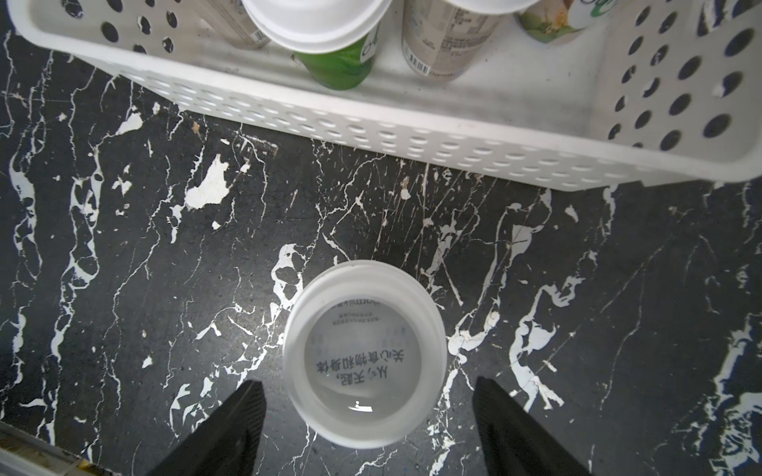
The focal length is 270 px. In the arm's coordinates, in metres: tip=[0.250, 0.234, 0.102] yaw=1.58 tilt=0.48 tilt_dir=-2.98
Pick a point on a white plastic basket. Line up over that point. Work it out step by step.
White plastic basket: pixel (445, 124)
Going straight down, the gripper lands at: (381, 321)
Offset right in the picture ≈ 0.026 m
Offset up in the picture ≈ 0.090 m
Picture right, in the arm's axes = (cos(yaw), sin(yaw)) = (cos(1.58), sin(1.58)) = (-0.009, 1.000)
Picture up, in the arm's axes = (-sin(yaw), cos(yaw)) = (-1.000, -0.009)
Move = offset right × picture right + offset up × picture up = 0.026 × (-0.009, 1.000) + 0.090 × (-1.000, -0.009) = (-0.090, 0.025) m
New position = tip + move = (0.250, 0.234) + (-0.090, 0.025) = (0.160, 0.259) m
Length of the move = √((-0.090)² + 0.025²) = 0.093 m
Lined up before the move (within 0.02 m)? 0.093 ≥ 0.02, so no
